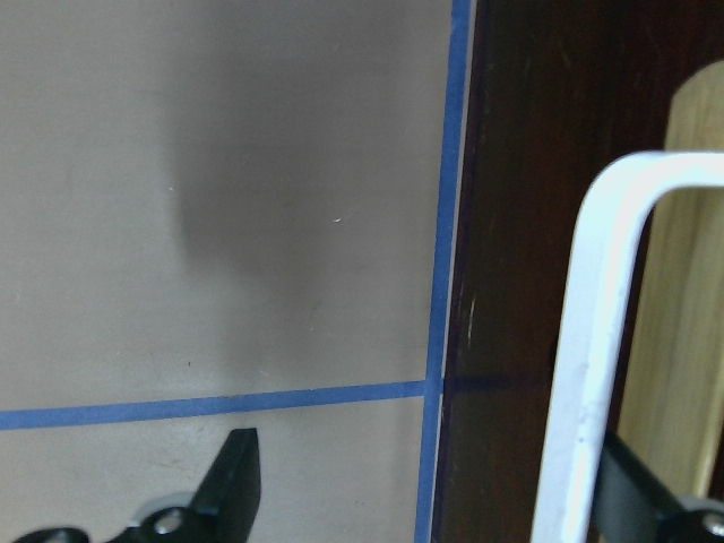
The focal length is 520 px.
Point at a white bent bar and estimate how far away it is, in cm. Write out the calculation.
Position in the image: (619, 200)
Edges: (538, 486), (669, 152)
Size in the image = sqrt((669 - 538)^2 + (486 - 152)^2) = 359 px
Real size: about 9.7 cm
Depth = focal length * real size / size in the image = 520 * 9.7 / 359 = 14.1 cm
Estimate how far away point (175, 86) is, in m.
0.239
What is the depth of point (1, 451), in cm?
25.4
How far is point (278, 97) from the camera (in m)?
0.250
